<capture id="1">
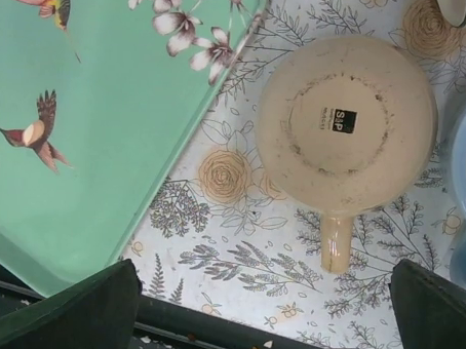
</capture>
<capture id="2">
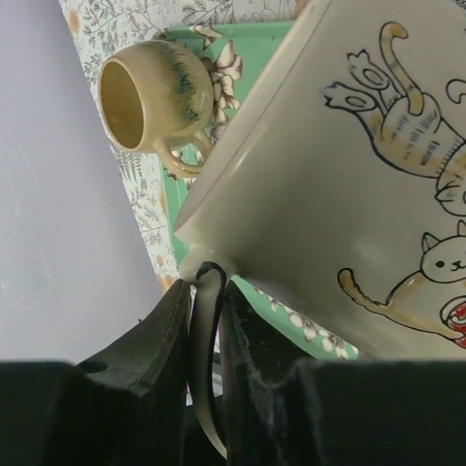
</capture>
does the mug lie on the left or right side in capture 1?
Right.

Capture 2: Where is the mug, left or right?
Left.

